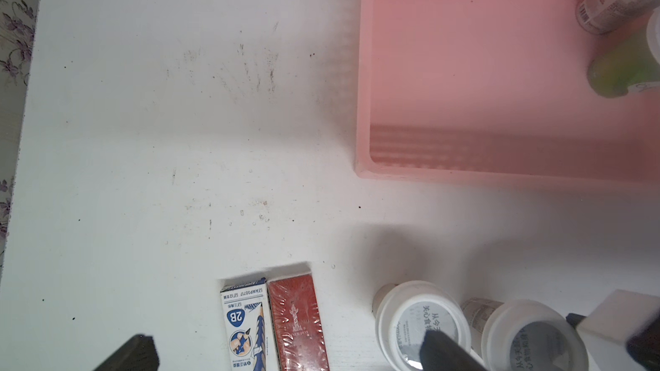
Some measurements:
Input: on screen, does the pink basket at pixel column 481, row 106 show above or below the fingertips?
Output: above
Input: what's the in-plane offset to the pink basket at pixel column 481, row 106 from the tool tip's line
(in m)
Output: right by 0.213 meters, up by 0.020 meters
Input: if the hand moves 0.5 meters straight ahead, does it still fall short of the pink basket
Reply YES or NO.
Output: NO
